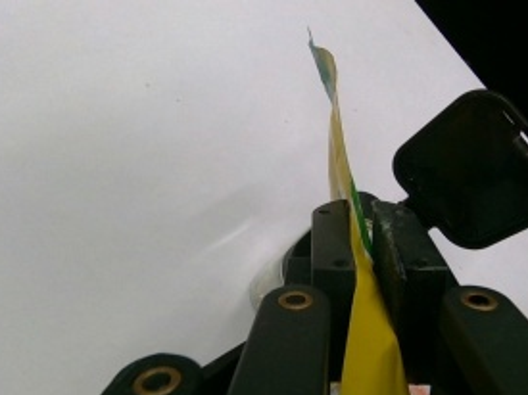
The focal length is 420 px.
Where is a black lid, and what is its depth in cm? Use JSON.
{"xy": [486, 185], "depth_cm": 20.7}
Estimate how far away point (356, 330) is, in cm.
8.2
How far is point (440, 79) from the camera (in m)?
0.421
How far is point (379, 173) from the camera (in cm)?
35.0
